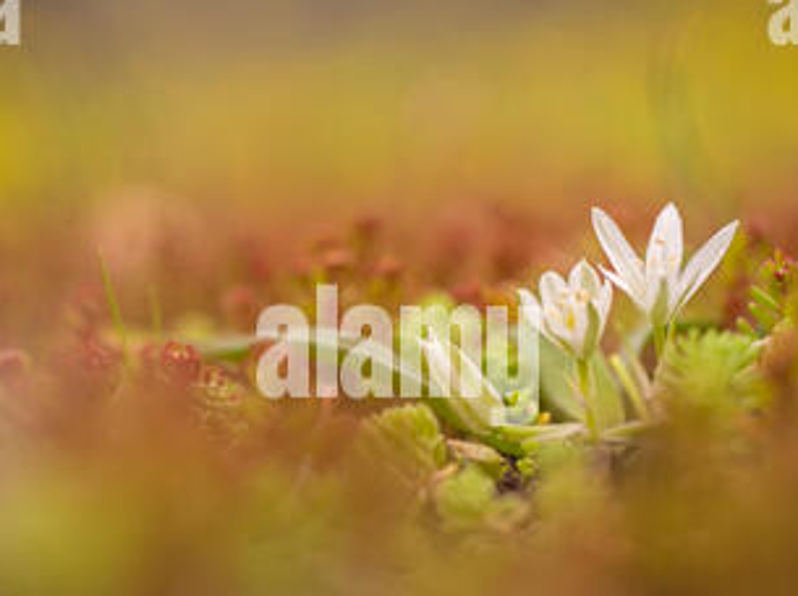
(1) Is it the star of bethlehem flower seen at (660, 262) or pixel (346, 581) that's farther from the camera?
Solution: The star of bethlehem flower seen at (660, 262).
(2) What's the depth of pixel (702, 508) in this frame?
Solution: Approx. 22.7 centimetres.
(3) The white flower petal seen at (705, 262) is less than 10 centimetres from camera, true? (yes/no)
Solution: No.
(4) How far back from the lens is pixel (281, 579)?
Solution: Approx. 23.1 centimetres.
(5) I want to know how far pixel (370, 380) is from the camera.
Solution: Approx. 32.1 centimetres.
